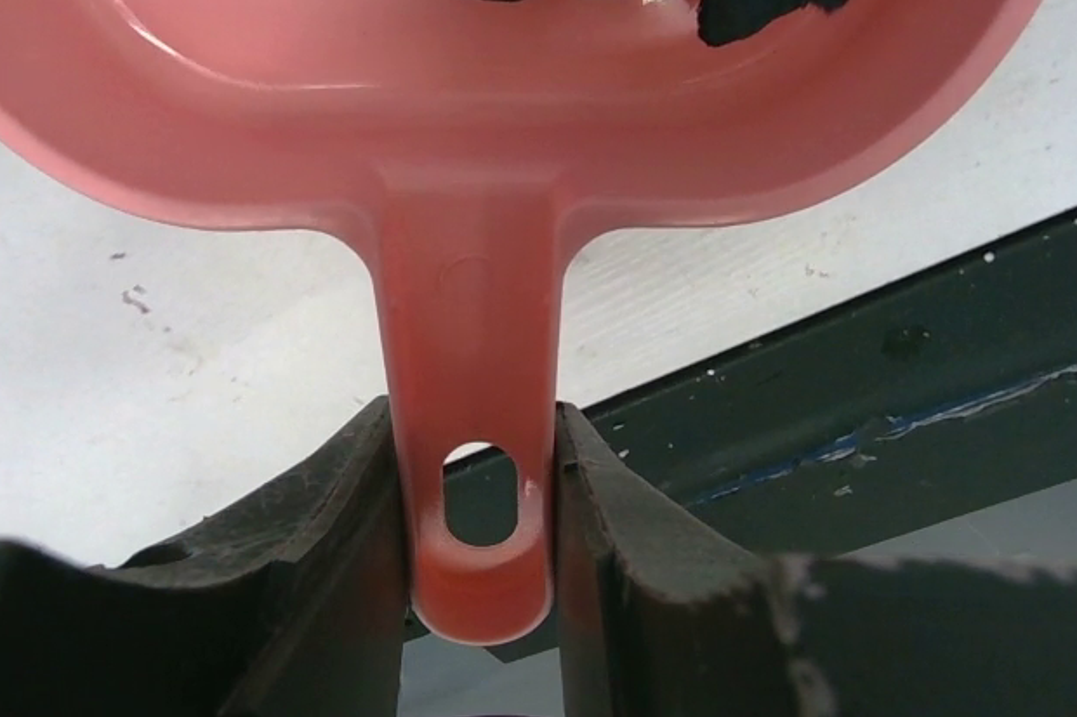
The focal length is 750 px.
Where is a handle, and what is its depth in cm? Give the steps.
Location: (469, 268)
Edges: (391, 407), (553, 407)
Apparent size = 553 - 391 = 162 px
Real size ~ 2.4 cm
Depth = focal length * real size / apparent size = 750 * 2.4 / 162 = 11.1 cm
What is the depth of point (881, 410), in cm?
25.9
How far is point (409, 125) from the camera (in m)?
0.113
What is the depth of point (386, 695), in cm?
12.4
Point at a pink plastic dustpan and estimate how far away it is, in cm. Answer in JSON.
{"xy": [214, 54], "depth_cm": 11.6}
